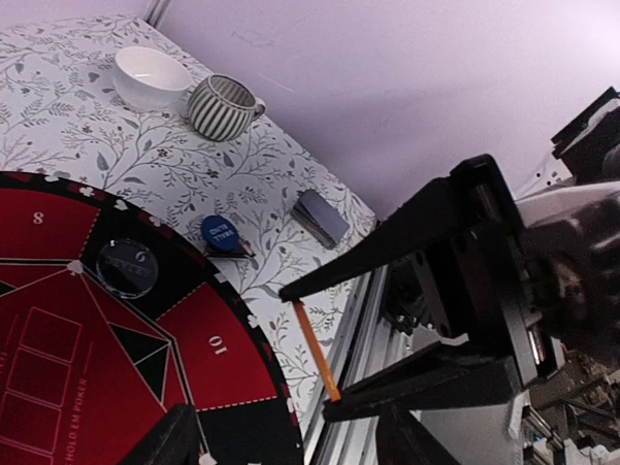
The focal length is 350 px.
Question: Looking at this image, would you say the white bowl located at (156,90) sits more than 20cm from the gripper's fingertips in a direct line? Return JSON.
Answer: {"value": true}

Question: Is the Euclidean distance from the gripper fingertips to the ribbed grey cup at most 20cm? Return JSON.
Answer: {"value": false}

